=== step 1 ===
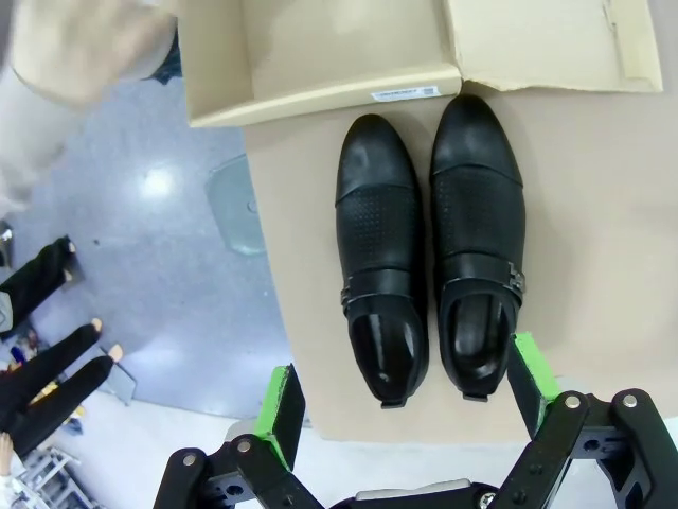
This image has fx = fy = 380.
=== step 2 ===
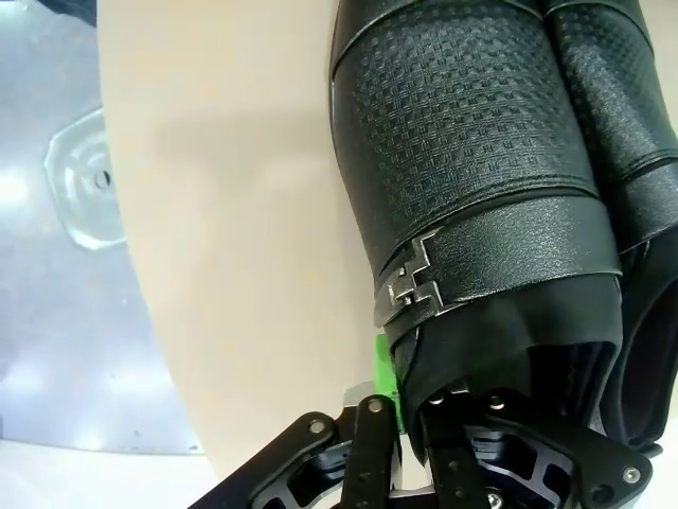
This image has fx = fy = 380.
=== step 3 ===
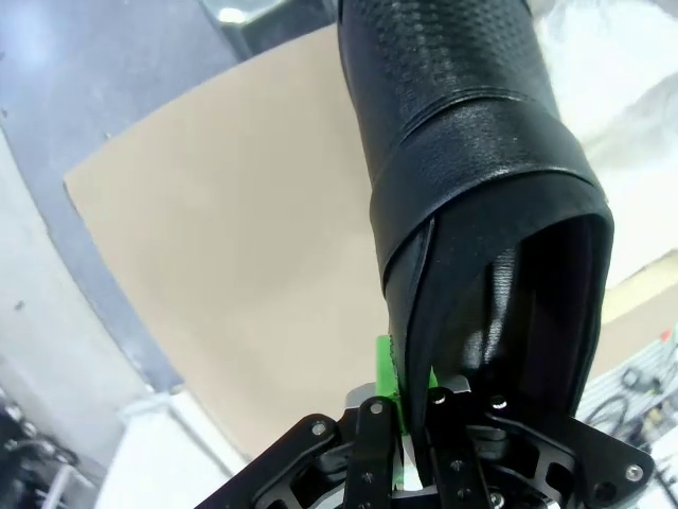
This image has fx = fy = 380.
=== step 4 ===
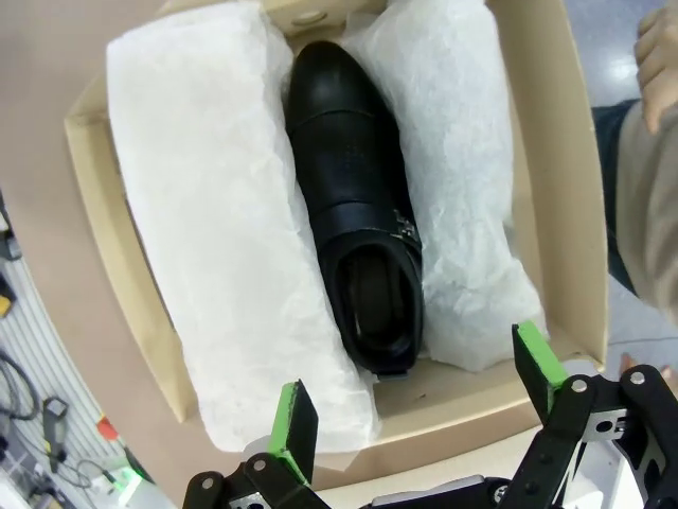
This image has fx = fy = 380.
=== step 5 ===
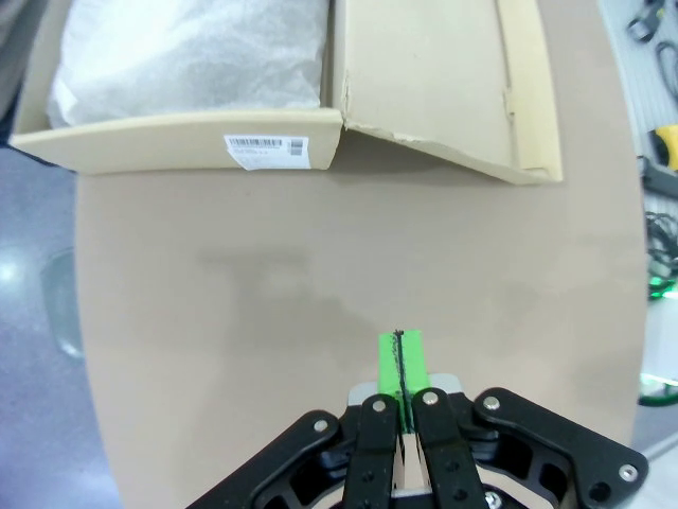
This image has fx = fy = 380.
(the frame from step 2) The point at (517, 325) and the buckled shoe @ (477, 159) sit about 0.05 m from each other.
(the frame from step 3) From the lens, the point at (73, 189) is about 0.34 m away.
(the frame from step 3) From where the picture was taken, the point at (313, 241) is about 0.39 m away.
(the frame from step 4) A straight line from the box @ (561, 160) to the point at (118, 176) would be 0.40 m long.
